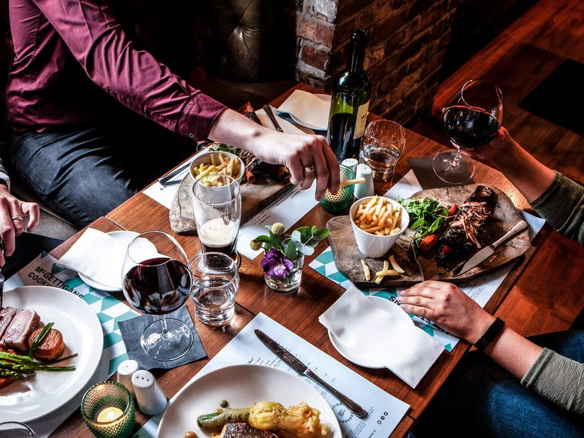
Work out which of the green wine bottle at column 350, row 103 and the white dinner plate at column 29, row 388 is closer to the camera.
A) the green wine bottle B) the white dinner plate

B

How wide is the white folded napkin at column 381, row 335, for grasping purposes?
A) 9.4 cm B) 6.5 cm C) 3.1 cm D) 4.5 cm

A

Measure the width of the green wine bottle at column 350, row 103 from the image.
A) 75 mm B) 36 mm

A

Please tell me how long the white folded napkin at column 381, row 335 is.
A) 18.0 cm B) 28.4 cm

A

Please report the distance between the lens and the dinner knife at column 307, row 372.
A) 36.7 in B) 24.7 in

A

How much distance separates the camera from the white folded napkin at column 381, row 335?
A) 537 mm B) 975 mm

B

